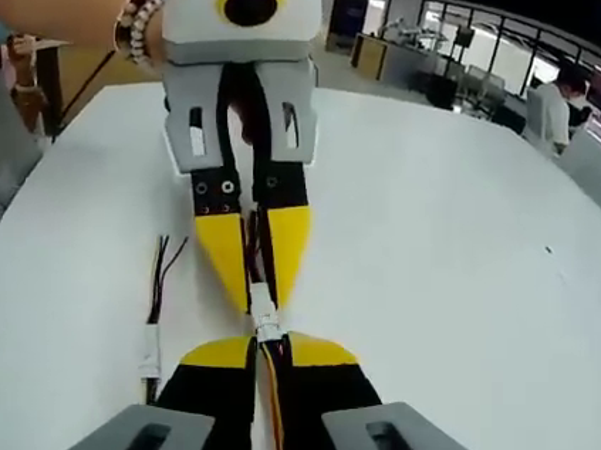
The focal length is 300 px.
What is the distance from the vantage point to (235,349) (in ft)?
0.32

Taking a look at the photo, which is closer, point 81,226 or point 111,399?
point 111,399

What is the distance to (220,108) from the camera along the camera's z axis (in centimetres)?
14.2

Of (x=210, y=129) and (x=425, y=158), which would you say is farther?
(x=425, y=158)

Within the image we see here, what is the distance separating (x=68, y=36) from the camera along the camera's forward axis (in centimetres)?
15.5

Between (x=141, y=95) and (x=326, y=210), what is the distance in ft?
1.24

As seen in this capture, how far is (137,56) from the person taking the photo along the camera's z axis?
6.36 inches

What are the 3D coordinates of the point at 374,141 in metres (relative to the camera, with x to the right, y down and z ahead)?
(0.108, -0.118, 0.413)

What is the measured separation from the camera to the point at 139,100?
15.61 inches

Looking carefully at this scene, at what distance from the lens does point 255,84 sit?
147 millimetres

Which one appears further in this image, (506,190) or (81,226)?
(506,190)

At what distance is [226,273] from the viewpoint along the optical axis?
0.13 m

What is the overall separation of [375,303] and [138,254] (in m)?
0.16

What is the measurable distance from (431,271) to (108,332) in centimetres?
23.1

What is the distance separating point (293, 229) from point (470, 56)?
595.1 cm

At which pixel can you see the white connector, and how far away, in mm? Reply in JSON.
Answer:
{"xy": [264, 321], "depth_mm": 133}

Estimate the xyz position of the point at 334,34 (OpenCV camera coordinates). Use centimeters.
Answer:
(76.2, -362.4, 493.4)

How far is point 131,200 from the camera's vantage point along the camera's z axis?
22.1 cm
